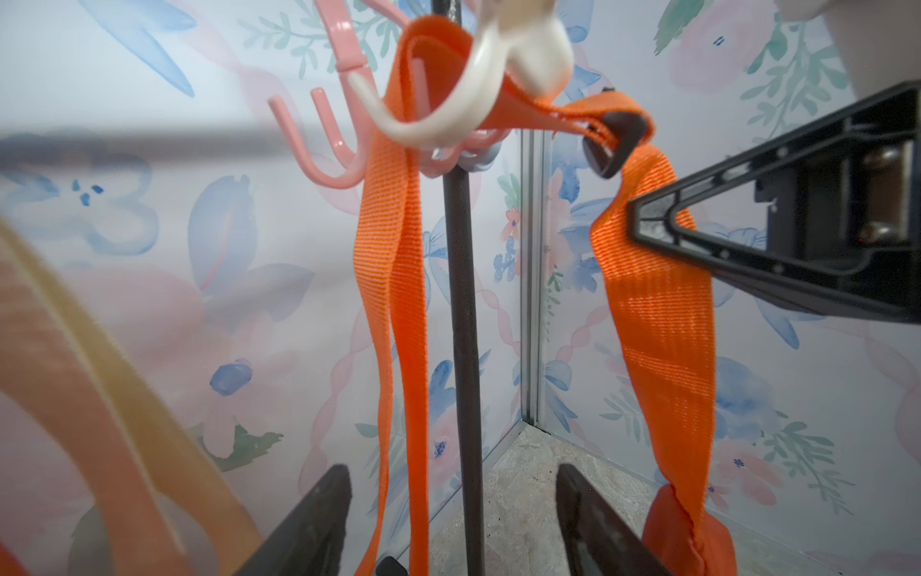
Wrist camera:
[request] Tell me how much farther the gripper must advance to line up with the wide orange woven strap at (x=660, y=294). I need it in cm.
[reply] 5.5 centimetres
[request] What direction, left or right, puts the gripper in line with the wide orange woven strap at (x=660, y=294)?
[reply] right
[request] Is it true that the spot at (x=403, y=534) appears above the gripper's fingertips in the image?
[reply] no
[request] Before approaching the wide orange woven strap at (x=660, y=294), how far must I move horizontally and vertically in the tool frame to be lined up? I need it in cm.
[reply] 8.4 centimetres to the right / 2.8 centimetres up
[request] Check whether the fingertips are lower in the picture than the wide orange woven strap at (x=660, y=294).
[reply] yes
